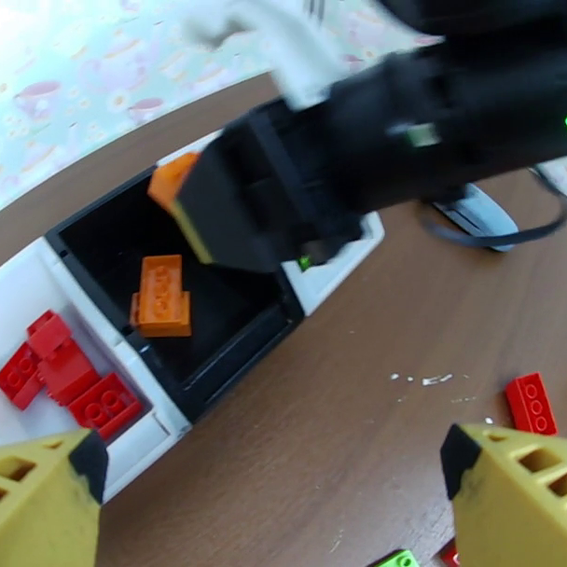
To approach the red lego at x=530, y=406 from its side facing toward the gripper, should you come in from the right or left, in the camera's view?
left

If the right side of the image is trimmed away right up to the gripper, is the red lego at x=530, y=406 removed?
yes

